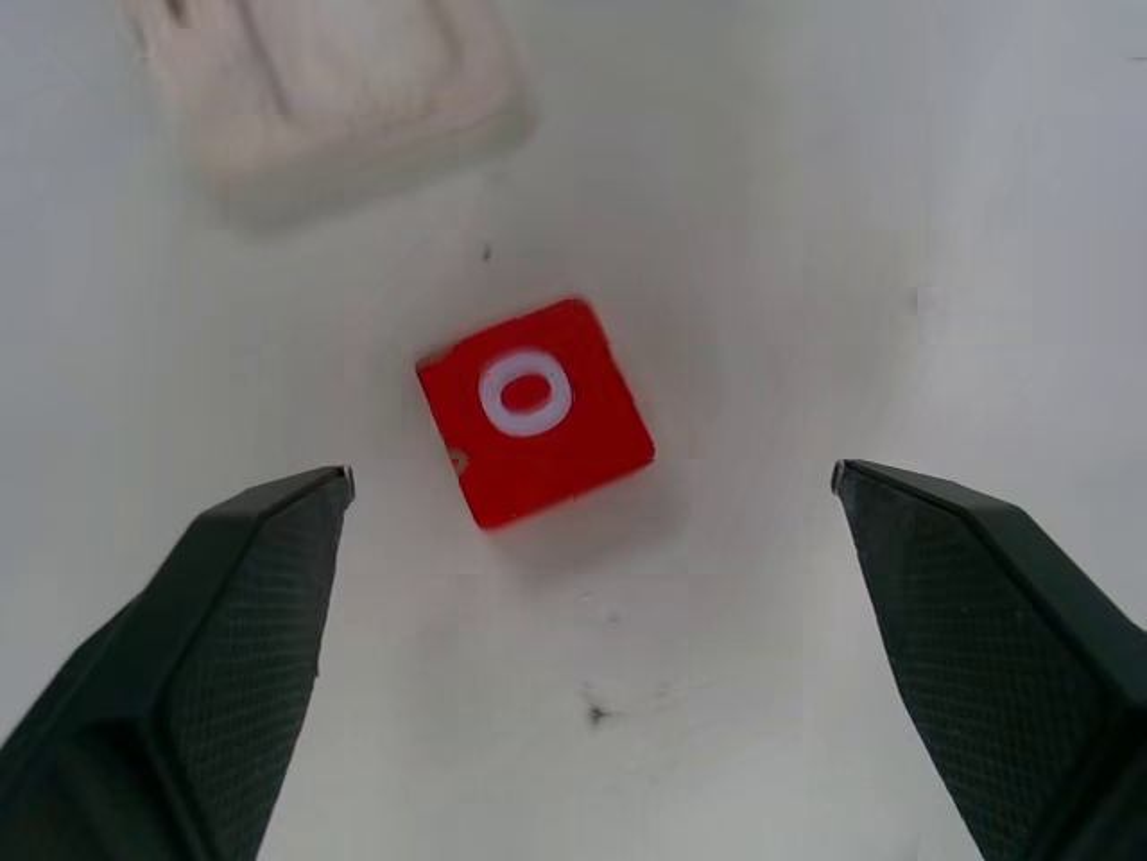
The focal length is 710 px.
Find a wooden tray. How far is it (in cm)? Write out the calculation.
Position in the image: (332, 79)
Edge pixels: (167, 110), (529, 110)
Apparent size = 529 − 167 = 362 px
Physical size ≈ 7.7 cm
Distance from the camera = focal length × physical size / apparent size = 710 × 7.7 / 362 = 15.1 cm
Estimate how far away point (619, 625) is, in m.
0.141
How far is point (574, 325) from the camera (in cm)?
13.8
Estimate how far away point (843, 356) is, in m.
0.161
